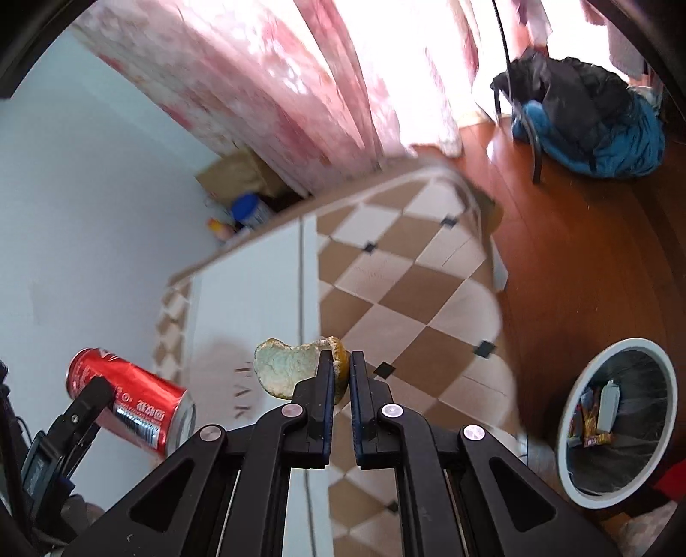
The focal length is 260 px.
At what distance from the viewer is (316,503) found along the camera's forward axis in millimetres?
183

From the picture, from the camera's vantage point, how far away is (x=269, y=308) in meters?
0.295

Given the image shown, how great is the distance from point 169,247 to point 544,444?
4.146ft

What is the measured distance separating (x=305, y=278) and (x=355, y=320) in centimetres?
8.0

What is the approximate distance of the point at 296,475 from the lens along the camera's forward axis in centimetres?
20.2

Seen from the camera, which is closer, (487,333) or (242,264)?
(487,333)

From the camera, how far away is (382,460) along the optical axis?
0.221ft

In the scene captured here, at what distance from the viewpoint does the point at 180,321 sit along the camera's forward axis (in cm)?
39.8

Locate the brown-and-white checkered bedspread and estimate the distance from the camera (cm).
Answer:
(399,274), 23.0 cm

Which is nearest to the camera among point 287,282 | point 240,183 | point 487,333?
point 487,333

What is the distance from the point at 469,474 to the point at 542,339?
24.07 inches

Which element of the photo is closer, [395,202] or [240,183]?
[395,202]

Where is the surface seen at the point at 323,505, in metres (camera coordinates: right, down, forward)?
(-0.016, 0.191, 0.179)

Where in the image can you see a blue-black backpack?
[596,124]

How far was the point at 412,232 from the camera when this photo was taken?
23.9cm

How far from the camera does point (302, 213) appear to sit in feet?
1.085

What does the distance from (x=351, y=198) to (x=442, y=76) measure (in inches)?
25.11

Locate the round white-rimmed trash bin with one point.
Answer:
(573, 397)

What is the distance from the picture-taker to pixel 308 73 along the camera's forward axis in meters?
0.540

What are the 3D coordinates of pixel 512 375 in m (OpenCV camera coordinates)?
(0.131, 0.064, 0.164)
